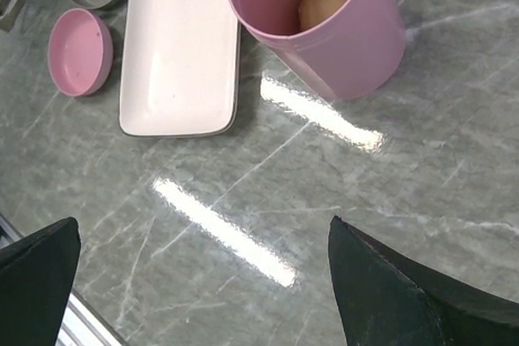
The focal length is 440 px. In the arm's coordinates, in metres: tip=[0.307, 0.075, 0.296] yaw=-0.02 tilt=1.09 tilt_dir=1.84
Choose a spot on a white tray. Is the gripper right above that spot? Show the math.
White tray: pixel (181, 33)
Where the gripper would land: (367, 234)
Gap right in the image ~ -0.196 m
Gap up in the image ~ 0.233 m
Image right, in the arm's axes = (cos(yaw), sin(yaw)) = (cos(-0.02), sin(-0.02)) = (1.000, -0.020)
Image up, in the arm's axes = (-sin(yaw), cos(yaw)) = (0.020, 1.000)
Move = gap right * image right + gap up * image up = -0.196 * (1.000, -0.020) + 0.233 * (0.020, 1.000) = (-0.191, 0.237) m
Target = tip + move = (0.307, 0.075) + (-0.191, 0.237) = (0.116, 0.312) m
Distance to move = sqrt((-0.191)**2 + 0.237**2) = 0.304 m
Lined up (within 0.02 m)? 0.304 >= 0.02, so no
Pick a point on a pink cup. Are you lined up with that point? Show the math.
Pink cup: pixel (342, 33)
Where the gripper would land: (367, 234)
Gap right in the image ~ 0.016 m, ignoring height (the point only appears left of the landing spot because of the viewpoint)
Gap up in the image ~ 0.132 m
Image right, in the arm's axes = (cos(yaw), sin(yaw)) = (cos(-0.02), sin(-0.02)) = (1.000, -0.020)
Image up, in the arm's axes = (-sin(yaw), cos(yaw)) = (0.020, 1.000)
Move = gap right * image right + gap up * image up = 0.016 * (1.000, -0.020) + 0.132 * (0.020, 1.000) = (0.019, 0.132) m
Target = tip + move = (0.307, 0.075) + (0.019, 0.132) = (0.326, 0.207) m
Distance to move = sqrt(0.019**2 + 0.132**2) = 0.133 m
Lined up (within 0.02 m)? 0.133 >= 0.02, so no
